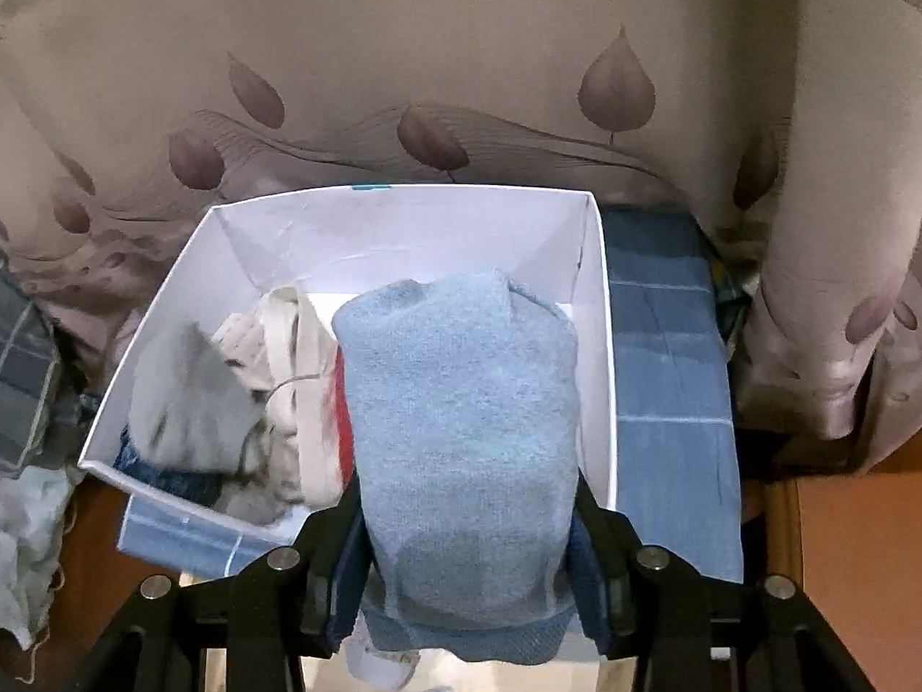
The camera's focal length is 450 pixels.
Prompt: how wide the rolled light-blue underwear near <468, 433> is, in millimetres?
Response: 45 mm

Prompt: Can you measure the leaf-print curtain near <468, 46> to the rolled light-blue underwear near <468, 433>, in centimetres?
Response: 26.7 cm

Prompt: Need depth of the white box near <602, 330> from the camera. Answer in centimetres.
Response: 22.2 cm

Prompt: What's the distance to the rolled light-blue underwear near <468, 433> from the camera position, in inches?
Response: 3.3 in

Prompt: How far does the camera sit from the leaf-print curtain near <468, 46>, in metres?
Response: 0.241 m

